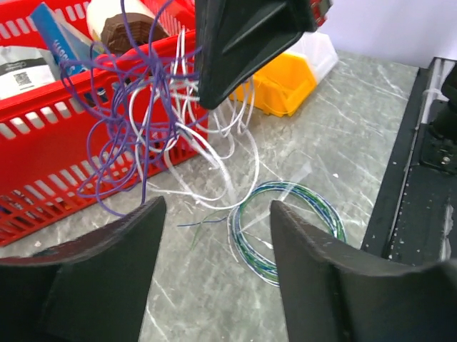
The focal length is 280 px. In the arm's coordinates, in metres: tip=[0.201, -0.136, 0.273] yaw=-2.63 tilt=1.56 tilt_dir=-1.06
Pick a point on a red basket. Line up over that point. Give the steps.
Red basket: at (45, 127)
Spot straight below the gripper: (238, 318)
Offset right in the picture ≈ -0.216 m
Offset up in the picture ≈ 0.161 m
Picture right, in the arm's axes = (cos(yaw), sin(yaw)) = (cos(-2.63), sin(-2.63)) = (-0.872, -0.490)
Picture up, in the arm's axes = (-sin(yaw), cos(yaw)) = (0.490, -0.872)
Move = offset right * picture right + offset up * picture up = -0.216 * (-0.872, -0.490) + 0.161 * (0.490, -0.872) = (0.267, -0.035) m
New position = tip + move = (0.201, -0.136) + (0.267, -0.035) = (0.468, -0.171) m
Length of the move = sqrt(0.267^2 + (-0.035)^2) = 0.269 m
Lined up already (within 0.02 m)? 0.269 >= 0.02, so no
